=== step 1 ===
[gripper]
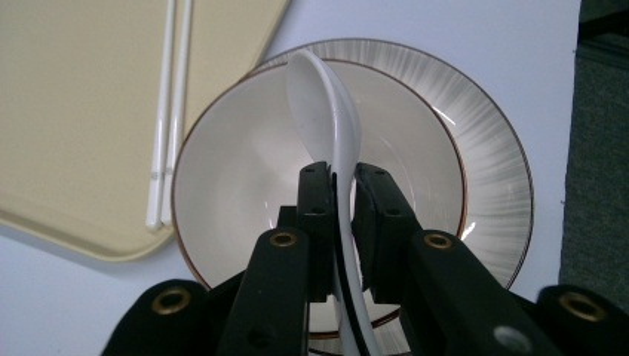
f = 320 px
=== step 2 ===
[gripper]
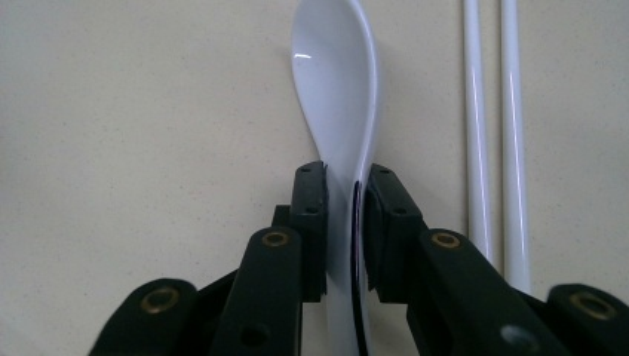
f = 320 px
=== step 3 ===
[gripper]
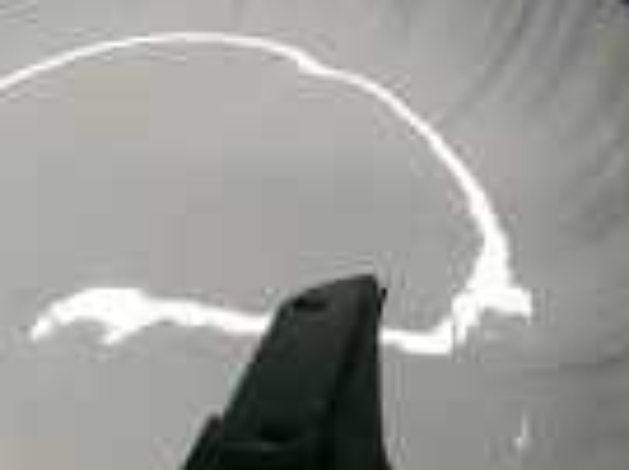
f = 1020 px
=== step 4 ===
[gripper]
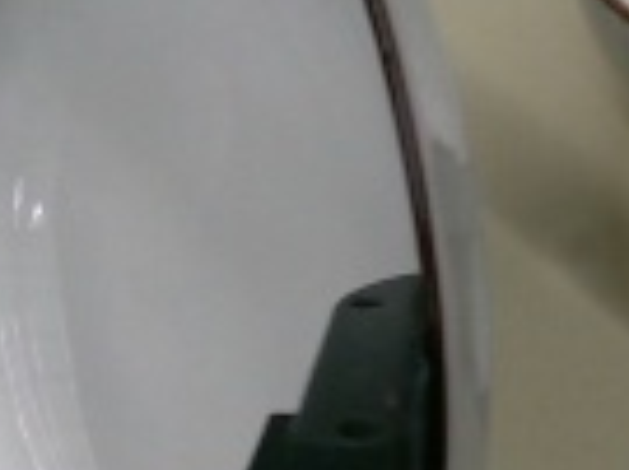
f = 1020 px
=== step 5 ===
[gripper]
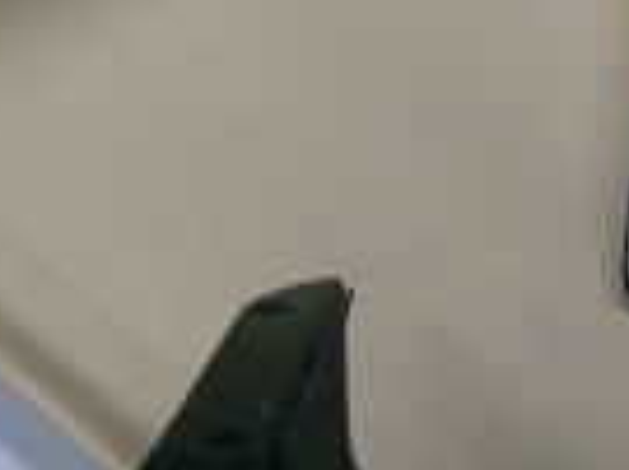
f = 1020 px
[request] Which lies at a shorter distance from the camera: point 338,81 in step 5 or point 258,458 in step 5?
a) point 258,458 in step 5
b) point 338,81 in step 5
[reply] a
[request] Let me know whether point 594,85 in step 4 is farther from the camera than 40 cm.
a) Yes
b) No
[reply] b
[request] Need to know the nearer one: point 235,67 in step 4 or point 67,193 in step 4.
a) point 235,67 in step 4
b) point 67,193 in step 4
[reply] a
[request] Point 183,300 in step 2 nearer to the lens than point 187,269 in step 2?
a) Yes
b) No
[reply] a
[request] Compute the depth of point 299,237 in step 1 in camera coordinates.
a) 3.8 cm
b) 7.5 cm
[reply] b
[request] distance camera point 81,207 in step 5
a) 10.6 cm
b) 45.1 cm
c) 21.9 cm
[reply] c
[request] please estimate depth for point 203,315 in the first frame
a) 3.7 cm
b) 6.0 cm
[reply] b
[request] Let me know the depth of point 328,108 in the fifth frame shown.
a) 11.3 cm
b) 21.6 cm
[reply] b
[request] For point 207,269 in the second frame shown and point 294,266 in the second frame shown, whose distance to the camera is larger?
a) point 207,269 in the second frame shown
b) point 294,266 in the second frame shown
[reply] a
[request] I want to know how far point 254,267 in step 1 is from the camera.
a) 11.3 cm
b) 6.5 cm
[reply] b
